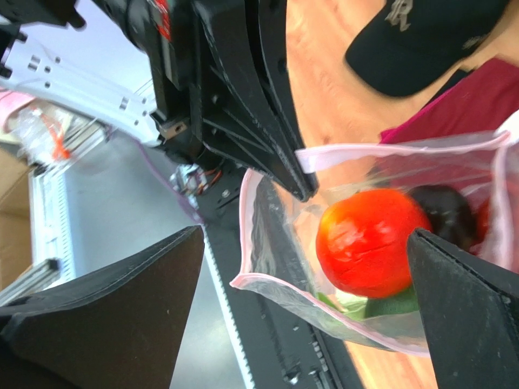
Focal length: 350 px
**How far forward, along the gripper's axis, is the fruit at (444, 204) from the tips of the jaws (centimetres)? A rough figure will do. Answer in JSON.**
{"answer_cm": 9}

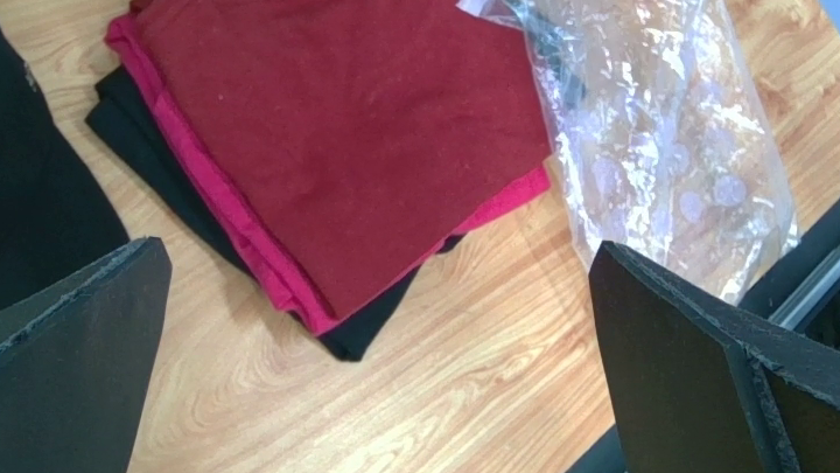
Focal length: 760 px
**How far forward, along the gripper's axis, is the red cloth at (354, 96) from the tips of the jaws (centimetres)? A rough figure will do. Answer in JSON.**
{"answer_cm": 26}

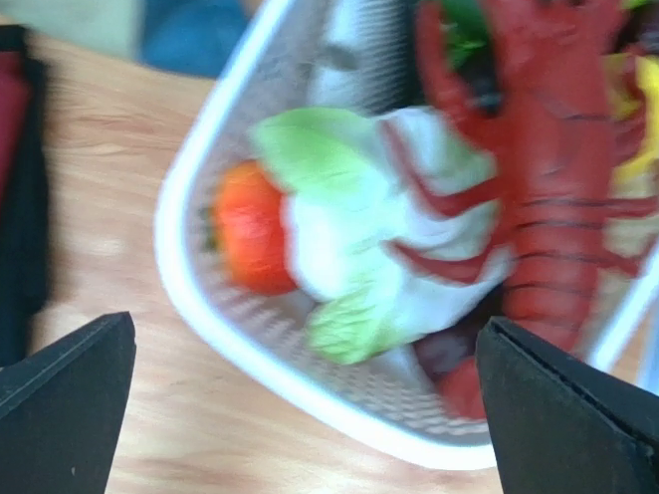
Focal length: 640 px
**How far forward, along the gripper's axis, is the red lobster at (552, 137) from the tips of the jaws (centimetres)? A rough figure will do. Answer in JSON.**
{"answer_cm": 13}

